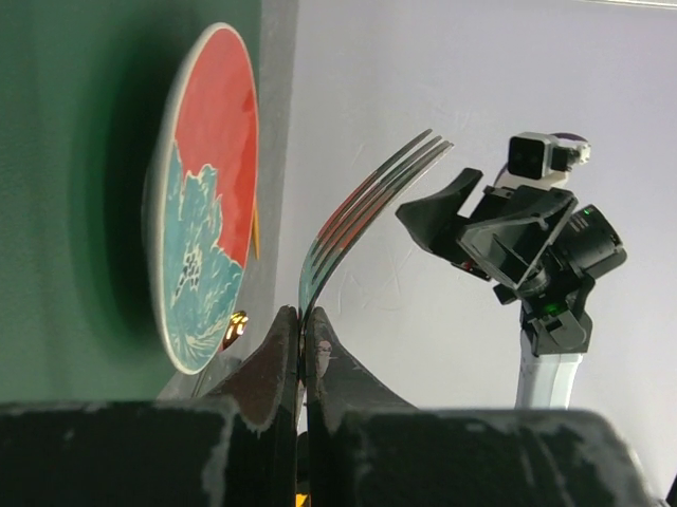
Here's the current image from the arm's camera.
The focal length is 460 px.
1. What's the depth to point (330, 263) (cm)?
14.1 centimeters
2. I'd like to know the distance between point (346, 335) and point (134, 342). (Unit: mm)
754 millimeters
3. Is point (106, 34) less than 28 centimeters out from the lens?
yes
